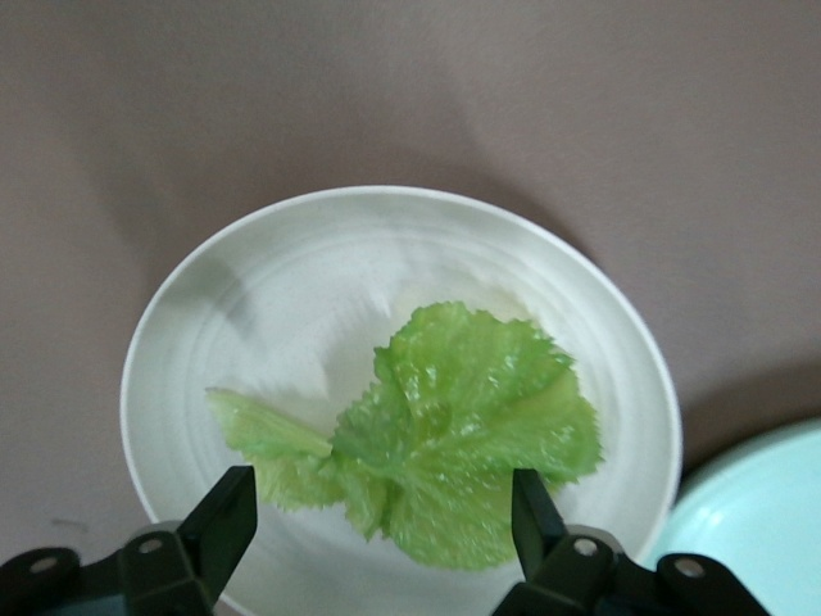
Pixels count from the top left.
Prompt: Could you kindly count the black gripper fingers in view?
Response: There are two black gripper fingers in view.

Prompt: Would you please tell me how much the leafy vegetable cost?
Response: Sorry, the photo can't show that.

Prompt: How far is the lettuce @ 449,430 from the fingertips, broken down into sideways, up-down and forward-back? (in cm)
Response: Right by 2.5 cm, up by 0.8 cm, forward by 5.1 cm

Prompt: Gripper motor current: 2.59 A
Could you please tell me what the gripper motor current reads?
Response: The gripper motor current reads 2.59 A.

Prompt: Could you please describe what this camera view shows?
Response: A green, leafy piece of lettuce with a frilly edge lies on a round, pale plate, which rests on a plain greyish-brown surface. Part of a light turquoise, rounded item shows at the lower right. Two black gripper fingers reach in from the bottom of the view.

